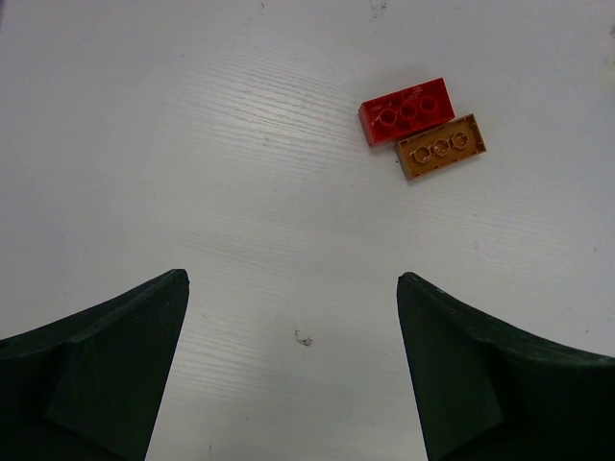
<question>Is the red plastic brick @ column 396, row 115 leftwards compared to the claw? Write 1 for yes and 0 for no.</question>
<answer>0</answer>
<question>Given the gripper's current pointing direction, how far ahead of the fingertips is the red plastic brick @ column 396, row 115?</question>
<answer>163 mm</answer>
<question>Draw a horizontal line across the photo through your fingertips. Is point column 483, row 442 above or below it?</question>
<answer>below</answer>
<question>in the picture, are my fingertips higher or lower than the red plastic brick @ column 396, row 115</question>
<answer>lower</answer>
